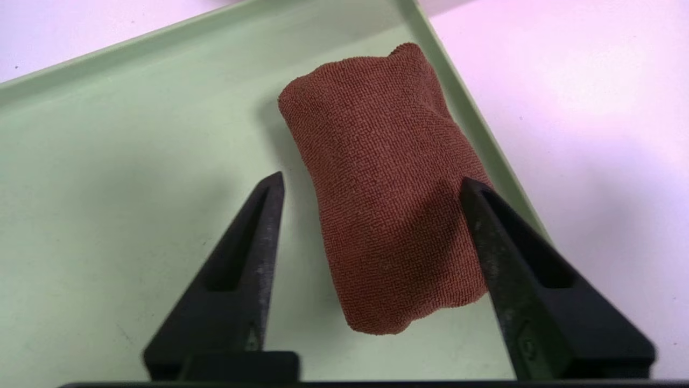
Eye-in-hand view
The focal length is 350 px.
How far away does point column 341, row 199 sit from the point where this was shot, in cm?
Roughly 14.7 cm from the viewpoint.
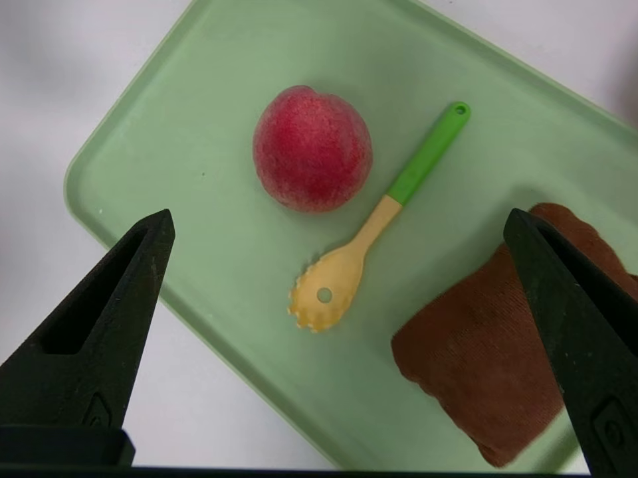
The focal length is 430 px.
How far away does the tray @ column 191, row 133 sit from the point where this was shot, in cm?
Roughly 32.0 cm from the viewpoint.
